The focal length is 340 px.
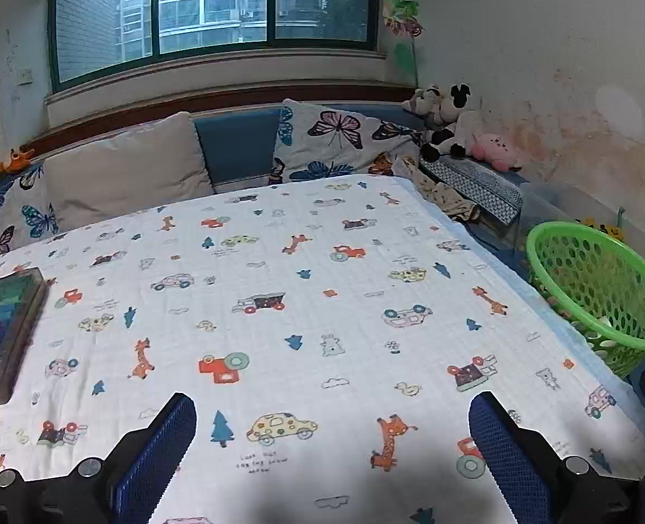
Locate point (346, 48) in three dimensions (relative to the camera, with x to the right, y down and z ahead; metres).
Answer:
(0.143, -1.403, 1.910)

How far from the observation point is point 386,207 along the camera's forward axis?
1.842 ft

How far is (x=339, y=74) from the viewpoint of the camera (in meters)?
1.895

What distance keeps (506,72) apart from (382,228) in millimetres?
1173

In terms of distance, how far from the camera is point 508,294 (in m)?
0.369

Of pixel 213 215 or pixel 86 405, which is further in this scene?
pixel 213 215

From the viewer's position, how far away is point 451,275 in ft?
1.307

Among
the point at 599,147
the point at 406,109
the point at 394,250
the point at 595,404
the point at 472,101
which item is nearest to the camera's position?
the point at 595,404

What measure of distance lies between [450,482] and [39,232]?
138.5cm

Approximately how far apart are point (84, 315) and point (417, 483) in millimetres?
392

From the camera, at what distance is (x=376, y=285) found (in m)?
0.381

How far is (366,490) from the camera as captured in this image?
190mm

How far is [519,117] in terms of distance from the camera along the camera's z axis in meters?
1.122

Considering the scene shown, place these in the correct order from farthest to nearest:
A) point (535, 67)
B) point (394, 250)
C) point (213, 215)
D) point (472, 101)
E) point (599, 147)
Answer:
1. point (472, 101)
2. point (535, 67)
3. point (599, 147)
4. point (213, 215)
5. point (394, 250)

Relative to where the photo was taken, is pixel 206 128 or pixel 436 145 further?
pixel 436 145

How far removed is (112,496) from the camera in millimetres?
52

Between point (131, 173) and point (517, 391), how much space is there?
1190 millimetres

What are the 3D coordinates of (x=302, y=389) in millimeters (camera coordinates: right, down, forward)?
(-16, 103, 264)

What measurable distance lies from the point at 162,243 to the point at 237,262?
0.450 feet

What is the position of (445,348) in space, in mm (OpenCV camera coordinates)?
(116, 80, 301)

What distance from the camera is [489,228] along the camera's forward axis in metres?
1.142

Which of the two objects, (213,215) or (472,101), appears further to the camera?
(472,101)

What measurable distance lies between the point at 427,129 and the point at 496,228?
623 millimetres
